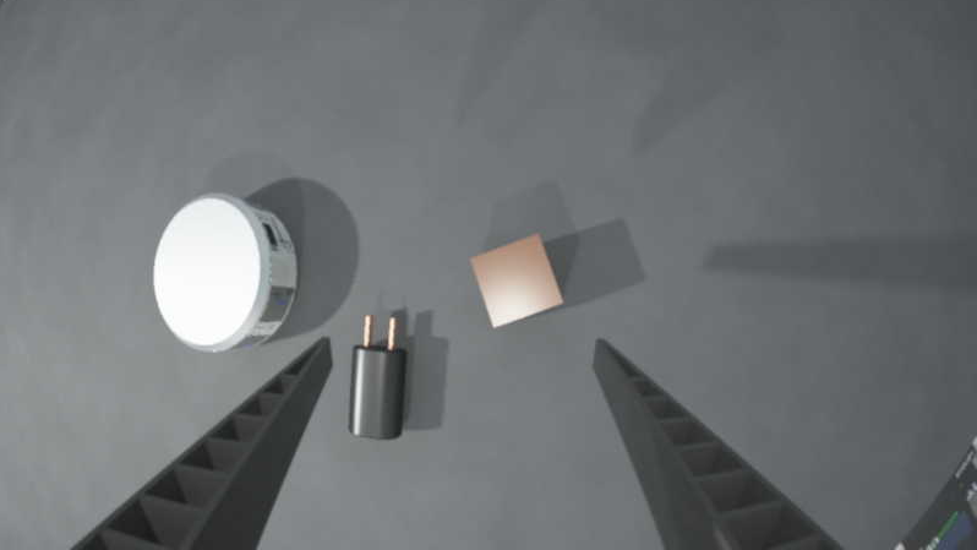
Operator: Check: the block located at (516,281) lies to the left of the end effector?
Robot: No.
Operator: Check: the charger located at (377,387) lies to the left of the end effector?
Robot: Yes.
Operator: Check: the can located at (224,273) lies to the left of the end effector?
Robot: Yes.
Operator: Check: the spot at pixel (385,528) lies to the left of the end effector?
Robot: Yes.
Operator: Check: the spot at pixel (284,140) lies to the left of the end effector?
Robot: Yes.
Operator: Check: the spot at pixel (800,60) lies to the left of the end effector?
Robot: No.
